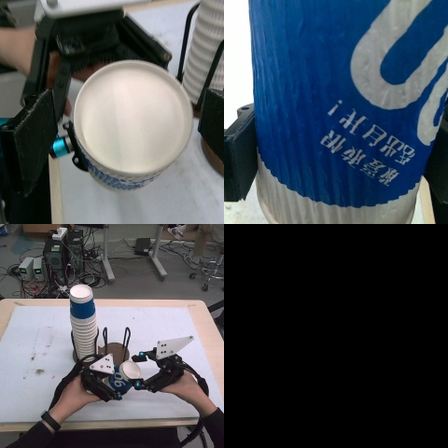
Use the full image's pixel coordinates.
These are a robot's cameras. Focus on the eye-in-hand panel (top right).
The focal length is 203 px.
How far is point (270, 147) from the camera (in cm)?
6.9
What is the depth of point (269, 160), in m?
0.071
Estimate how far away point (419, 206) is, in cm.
16.2
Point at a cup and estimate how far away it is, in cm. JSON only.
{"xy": [343, 102], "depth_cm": 5.2}
